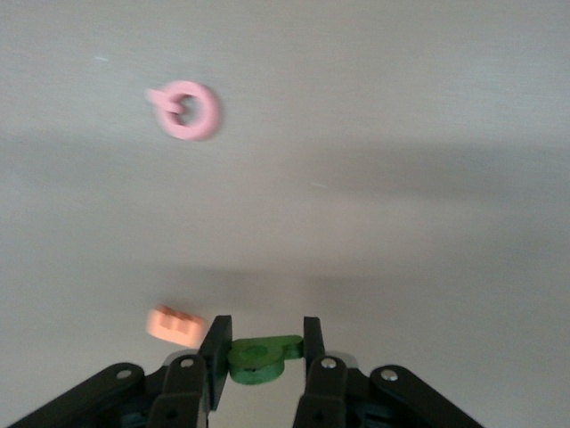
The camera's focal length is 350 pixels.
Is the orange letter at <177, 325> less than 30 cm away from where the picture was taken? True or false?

true

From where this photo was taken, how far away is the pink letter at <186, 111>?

around 20.4 cm

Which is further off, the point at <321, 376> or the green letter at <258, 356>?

the green letter at <258, 356>

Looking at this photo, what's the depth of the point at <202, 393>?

around 9.9 cm

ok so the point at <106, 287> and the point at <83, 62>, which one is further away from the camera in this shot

the point at <106, 287>

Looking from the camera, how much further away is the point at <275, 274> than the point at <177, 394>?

around 13.1 cm

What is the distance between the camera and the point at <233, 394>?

around 25.1 cm

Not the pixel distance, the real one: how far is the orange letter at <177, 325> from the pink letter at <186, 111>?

around 14.0 cm

